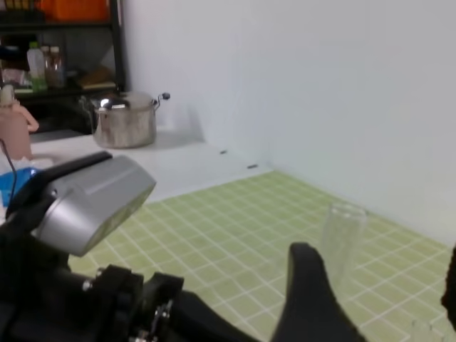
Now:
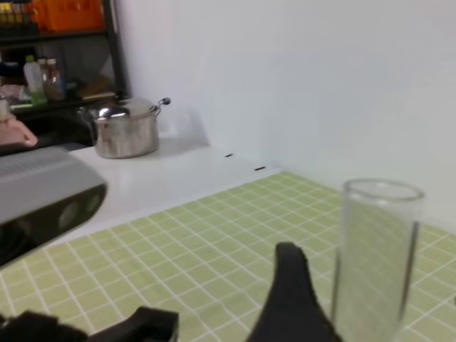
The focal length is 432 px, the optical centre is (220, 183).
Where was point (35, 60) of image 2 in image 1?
[39, 47]
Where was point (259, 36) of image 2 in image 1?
[259, 40]
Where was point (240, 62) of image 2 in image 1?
[239, 63]
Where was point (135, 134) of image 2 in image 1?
[134, 126]
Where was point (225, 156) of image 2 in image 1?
[220, 152]
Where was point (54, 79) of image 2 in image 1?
[56, 67]
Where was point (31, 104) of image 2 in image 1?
[32, 89]
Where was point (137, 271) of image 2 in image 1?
[134, 254]
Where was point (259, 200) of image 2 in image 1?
[250, 196]
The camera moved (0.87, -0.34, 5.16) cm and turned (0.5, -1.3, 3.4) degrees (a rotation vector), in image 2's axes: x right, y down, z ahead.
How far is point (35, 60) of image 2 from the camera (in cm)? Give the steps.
Same point in image 1: (39, 47)
Lens distortion: small
With the camera's turn undone = (39, 47) rotated by (-0.5, 1.3, -3.4) degrees = (43, 63)
Disparity in x = 43 − 35 = 8 px, too small to triangulate
Estimated depth ≈ 176.2 cm
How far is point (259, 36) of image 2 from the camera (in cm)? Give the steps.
Same point in image 1: (259, 40)
Lens distortion: small
With the camera's turn undone = (259, 40) rotated by (-0.5, 1.3, -3.4) degrees = (260, 42)
Disparity in y = 42 − 36 = 6 px, too small to triangulate
Estimated depth ≈ 103.1 cm
